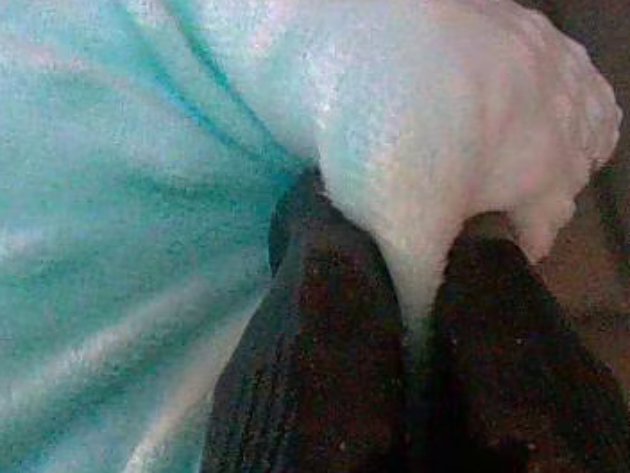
How far is the pillow located at 24,178 away from the point at 206,239? Say it as you would aloud. Twenty-seven millimetres
need distance the point at 258,192 to the point at 414,386
Say it as you would aloud. Forty-four millimetres
Which of the two, the pillow located at 24,178 or the point at 374,328, is further from the camera? The pillow located at 24,178
Where along the depth axis is the point at 129,244, counting from the camera? Say it as you would aloud. One hundred four millimetres
Under 60 millimetres from the camera, the point at 206,239? No
